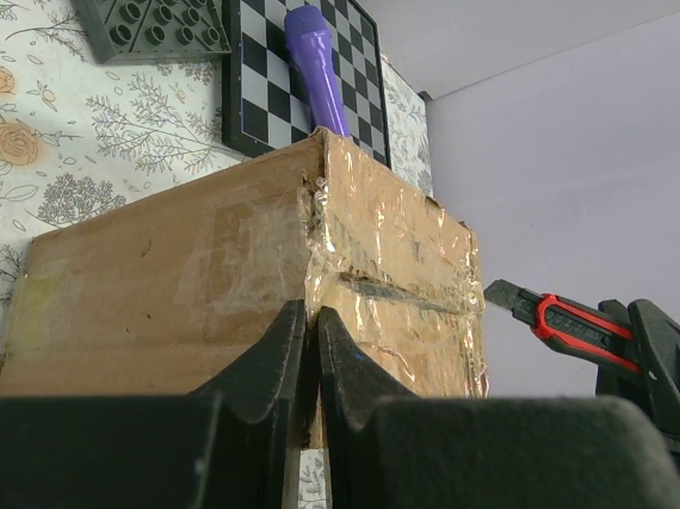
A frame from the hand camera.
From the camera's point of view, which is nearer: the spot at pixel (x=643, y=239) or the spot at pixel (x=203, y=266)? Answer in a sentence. The spot at pixel (x=203, y=266) is the nearer one.
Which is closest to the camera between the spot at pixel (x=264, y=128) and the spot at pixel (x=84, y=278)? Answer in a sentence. That would be the spot at pixel (x=84, y=278).
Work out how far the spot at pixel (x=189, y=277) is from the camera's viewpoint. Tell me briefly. Somewhere near 17.4 cm.
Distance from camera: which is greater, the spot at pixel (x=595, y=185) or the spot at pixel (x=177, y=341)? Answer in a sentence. The spot at pixel (x=595, y=185) is farther.
